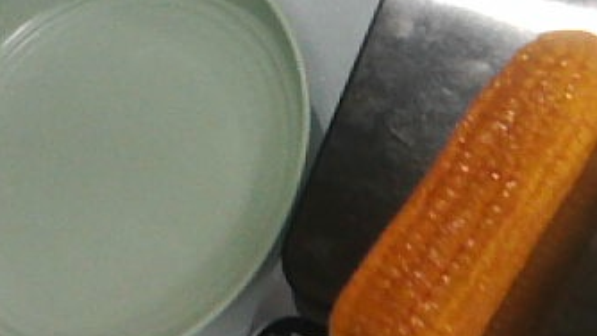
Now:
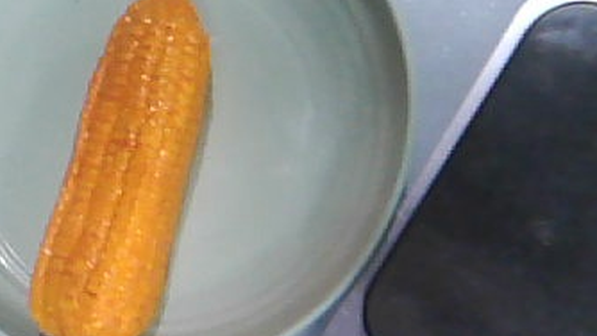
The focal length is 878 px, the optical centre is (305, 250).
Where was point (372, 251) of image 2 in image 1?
[288, 215]
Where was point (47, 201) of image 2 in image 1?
[29, 255]
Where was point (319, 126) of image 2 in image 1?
[243, 136]
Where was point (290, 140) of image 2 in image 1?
[221, 155]
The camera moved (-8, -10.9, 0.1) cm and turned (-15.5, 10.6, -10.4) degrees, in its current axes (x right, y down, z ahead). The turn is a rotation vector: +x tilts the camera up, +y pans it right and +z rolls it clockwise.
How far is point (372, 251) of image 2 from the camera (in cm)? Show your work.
Match in image 1: (288, 215)
Lens distortion: small
With the camera's turn undone = (288, 215) rotated by (15.5, -10.6, 10.4) degrees = (148, -53)
Shift in y = -53 - 251 = -304 px
Pixels from centre = -53 - 250 = -303 px
Depth = (focal length * move down - pixels from centre * move ahead) / shift = (878 * (-10.9) - (-303) * 0.1) / (-304) = (-9570.2 - (-30.3)) / (-304) = -9539.9 / (-304) = 31.4 cm
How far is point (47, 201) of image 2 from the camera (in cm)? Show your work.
Match in image 1: (29, 255)
Lens distortion: small
With the camera's turn undone = (29, 255) rotated by (15.5, -10.6, 10.4) degrees = (-153, -71)
Shift in y = -71 - 201 = -272 px
Pixels from centre = -71 - 250 = -321 px
Depth = (focal length * move down - pixels from centre * move ahead) / shift = (878 * (-10.9) - (-321) * 0.1) / (-272) = (-9570.2 - (-32.1)) / (-272) = -9538.1 / (-272) = 35.1 cm
